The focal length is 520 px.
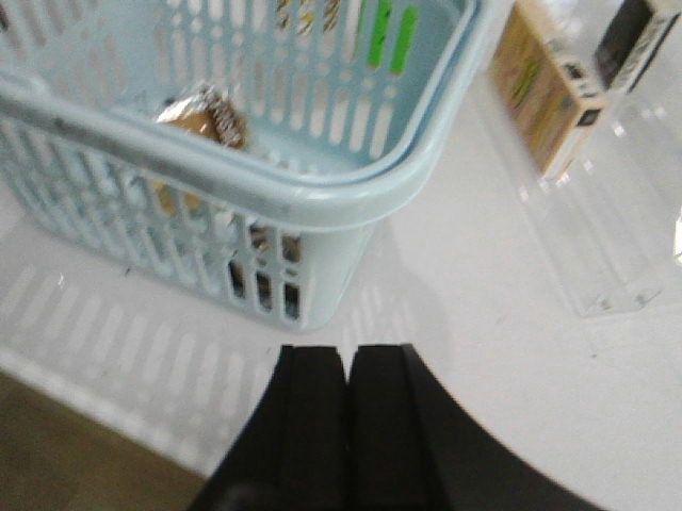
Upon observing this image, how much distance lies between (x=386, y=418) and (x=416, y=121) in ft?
0.61

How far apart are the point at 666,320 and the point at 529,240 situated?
0.395 ft

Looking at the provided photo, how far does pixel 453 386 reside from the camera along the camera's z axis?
0.37 metres

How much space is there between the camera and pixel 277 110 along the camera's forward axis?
468 millimetres

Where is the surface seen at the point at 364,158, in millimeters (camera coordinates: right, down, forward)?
(24, -74, 459)

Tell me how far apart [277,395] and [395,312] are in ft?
1.03

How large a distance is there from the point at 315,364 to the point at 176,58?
435mm

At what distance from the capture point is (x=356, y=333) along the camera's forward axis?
1.284ft

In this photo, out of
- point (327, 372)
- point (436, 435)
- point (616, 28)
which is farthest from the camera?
point (616, 28)

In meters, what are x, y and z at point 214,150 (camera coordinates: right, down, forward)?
(-0.053, -0.040, 0.227)

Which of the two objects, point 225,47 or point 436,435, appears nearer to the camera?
point 436,435

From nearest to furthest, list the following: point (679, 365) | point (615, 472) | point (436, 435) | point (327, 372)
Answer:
point (436, 435) < point (327, 372) < point (615, 472) < point (679, 365)

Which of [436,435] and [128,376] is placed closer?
[436,435]

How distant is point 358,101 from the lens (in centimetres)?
42.6

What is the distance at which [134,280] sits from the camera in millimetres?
399

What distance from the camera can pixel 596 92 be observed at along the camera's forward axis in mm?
437

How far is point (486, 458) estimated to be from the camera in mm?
74

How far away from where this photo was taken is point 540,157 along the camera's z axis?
19.26 inches

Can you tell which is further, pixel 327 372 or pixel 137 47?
pixel 137 47

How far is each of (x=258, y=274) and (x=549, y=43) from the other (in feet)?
1.11

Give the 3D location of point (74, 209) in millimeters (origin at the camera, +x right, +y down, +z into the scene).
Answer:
(-176, -23, 352)

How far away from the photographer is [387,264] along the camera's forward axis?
1.409ft

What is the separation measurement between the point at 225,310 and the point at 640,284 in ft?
1.11
